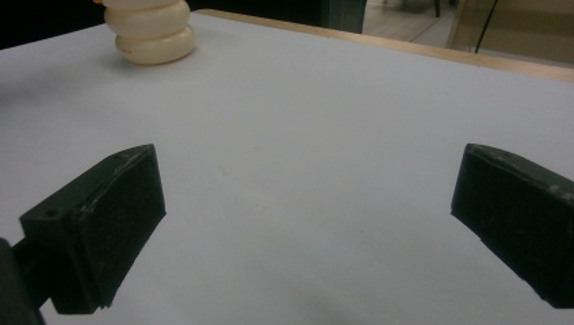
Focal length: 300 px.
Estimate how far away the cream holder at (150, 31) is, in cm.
35.8
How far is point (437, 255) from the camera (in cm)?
15.7
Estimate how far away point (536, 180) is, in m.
0.066
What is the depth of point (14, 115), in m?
0.294
